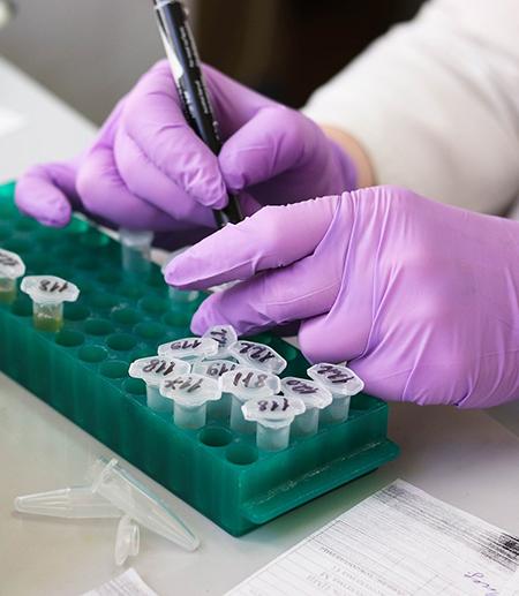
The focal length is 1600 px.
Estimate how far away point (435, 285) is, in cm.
53.6
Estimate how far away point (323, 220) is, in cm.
54.7
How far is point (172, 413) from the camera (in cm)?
52.2
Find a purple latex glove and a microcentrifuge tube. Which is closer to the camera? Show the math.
Purple latex glove: at (182, 165), depth: about 59.6 cm
Microcentrifuge tube: at (272, 420), depth: about 50.3 cm
Compare the depths: 50.3 < 59.6
Closer to the camera: microcentrifuge tube
